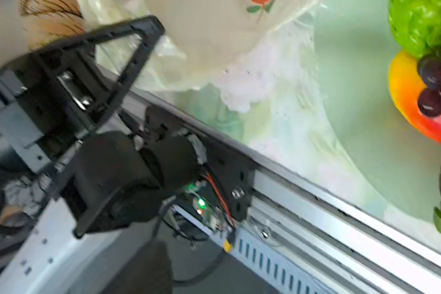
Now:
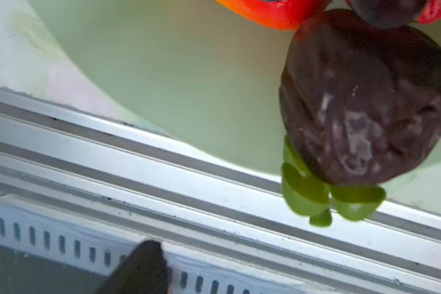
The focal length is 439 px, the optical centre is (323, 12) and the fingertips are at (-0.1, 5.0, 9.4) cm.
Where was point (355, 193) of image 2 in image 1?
out of view
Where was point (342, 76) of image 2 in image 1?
out of view
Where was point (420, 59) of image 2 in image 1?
out of view
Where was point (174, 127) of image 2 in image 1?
[385, 191]
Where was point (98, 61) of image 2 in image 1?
[354, 149]
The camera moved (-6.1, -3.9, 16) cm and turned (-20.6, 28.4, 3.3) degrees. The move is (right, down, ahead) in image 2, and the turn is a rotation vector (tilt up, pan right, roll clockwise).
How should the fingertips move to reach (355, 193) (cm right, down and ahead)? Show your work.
Match in image 1: out of view, so can't triangulate
Depth by eye ~ 14.4 cm
Right of the camera ~ 1.0 cm
Down from the camera ~ 5.5 cm
From the fingertips = (right, down, depth) - fingertips = (1.0, 5.5, 14.4) - (-0.1, 5.0, 9.4) = (1.1, 0.5, 5.0) cm
Between the fingers? no
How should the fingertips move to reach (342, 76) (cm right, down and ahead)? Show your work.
Match in image 1: out of view, so can't triangulate
Depth by eye ~ 13.1 cm
Right of the camera = (x - centre x) * depth / focal length = (342 - 323) * 13.1 / 439 = 0.6 cm
Down from the camera = (y - centre y) * depth / focal length = (76 - 12) * 13.1 / 439 = 1.9 cm
From the fingertips = (right, down, depth) - fingertips = (0.6, 1.9, 13.1) - (-0.1, 5.0, 9.4) = (0.7, -3.1, 3.7) cm
Between the fingers? no
